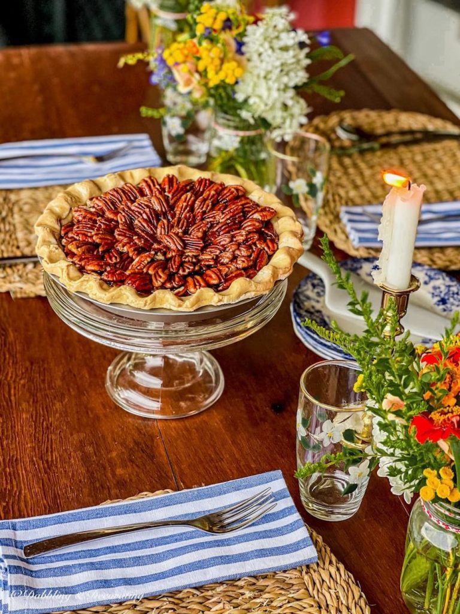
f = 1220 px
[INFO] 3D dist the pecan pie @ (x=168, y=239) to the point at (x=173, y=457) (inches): 7.7
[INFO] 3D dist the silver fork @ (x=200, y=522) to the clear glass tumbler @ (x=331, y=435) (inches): 5.0
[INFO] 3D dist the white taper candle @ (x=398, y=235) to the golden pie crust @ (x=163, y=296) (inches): 8.1
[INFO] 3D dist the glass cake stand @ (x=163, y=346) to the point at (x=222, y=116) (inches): 16.6
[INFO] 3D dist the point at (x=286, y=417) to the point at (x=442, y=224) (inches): 15.0
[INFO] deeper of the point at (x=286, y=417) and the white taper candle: point at (x=286, y=417)
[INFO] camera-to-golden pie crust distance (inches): 40.2
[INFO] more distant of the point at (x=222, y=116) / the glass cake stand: point at (x=222, y=116)
